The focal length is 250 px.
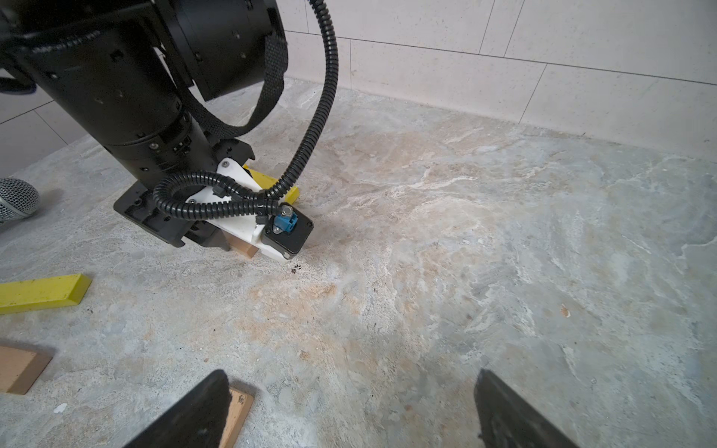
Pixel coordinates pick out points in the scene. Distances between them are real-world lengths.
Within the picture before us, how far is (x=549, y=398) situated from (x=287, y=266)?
25.2 centimetres

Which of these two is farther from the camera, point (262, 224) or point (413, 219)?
point (413, 219)

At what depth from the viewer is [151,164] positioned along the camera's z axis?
0.557 ft

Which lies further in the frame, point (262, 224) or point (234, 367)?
point (234, 367)

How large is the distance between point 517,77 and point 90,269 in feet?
2.069

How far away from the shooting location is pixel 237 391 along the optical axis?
19.8cm

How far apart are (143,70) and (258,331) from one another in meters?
0.197

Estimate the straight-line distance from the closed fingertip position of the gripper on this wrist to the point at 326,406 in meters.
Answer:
0.128

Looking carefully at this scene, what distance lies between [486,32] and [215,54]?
0.411 m

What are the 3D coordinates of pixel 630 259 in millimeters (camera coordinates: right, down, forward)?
(293, 21, 259)

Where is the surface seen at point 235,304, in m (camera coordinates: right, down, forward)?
(-0.113, 0.063, 0.254)

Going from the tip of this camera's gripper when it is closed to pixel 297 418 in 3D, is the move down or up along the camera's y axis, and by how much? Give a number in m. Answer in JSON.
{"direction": "down", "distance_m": 0.080}

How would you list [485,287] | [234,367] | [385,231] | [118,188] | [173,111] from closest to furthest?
[173,111] < [234,367] < [485,287] < [385,231] < [118,188]

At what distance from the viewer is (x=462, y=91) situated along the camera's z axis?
0.433 meters

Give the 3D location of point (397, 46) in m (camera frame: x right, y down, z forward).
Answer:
(0.087, -0.312, 0.440)

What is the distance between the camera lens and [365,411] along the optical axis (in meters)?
0.195

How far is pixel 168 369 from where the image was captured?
0.221 metres

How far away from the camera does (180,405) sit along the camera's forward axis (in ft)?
0.251

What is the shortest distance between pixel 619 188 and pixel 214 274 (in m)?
0.500

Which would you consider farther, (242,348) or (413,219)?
(413,219)

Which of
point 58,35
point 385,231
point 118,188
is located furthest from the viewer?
point 118,188

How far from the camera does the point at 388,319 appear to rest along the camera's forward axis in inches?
9.26

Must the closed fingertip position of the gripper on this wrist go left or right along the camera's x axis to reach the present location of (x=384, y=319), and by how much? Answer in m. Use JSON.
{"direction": "right", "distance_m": 0.034}

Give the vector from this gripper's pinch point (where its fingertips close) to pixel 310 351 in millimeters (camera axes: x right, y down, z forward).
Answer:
(-33, 44, 128)

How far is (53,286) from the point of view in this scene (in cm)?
26.4

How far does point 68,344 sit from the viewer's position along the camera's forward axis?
24.0 cm

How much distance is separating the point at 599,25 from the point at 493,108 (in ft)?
0.450
